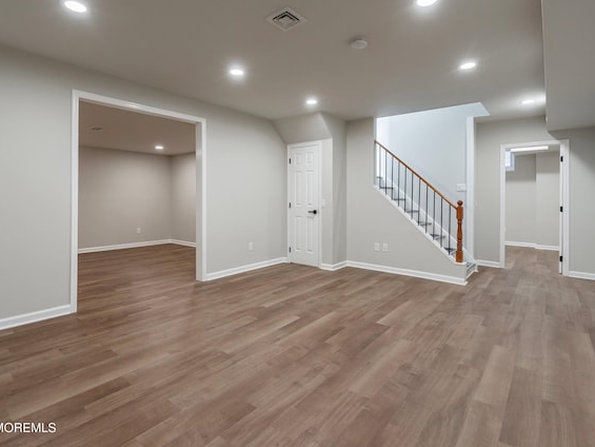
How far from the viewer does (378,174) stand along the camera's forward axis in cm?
638

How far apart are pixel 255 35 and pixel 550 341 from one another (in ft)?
11.9

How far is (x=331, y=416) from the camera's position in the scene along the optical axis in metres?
1.82

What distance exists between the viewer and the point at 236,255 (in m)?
5.24

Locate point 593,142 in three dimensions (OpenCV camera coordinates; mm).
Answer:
(4411, -1203, 5038)

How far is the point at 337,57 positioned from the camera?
320cm

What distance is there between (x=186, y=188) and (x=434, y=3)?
7593 mm

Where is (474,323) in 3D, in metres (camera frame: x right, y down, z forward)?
(1.72, 0.97, 3.26)

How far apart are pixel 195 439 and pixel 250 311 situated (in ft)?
6.21

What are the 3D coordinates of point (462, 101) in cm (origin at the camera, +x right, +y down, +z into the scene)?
(233, -172, 471)

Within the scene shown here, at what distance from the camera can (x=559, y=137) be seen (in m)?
5.31

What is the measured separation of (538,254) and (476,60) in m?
5.82

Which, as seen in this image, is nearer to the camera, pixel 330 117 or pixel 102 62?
pixel 102 62

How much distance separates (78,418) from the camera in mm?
1749

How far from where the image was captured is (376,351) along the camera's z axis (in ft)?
8.59

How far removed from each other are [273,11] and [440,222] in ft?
15.6

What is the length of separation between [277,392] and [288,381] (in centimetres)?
15

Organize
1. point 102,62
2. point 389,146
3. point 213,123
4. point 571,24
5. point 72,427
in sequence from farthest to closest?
point 389,146 > point 213,123 > point 102,62 > point 571,24 > point 72,427

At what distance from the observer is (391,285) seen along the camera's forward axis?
4641 millimetres

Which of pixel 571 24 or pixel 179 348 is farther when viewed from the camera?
pixel 179 348

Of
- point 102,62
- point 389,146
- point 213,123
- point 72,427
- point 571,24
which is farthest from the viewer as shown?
point 389,146

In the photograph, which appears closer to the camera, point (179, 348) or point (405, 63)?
point (179, 348)

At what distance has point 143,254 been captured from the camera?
731cm
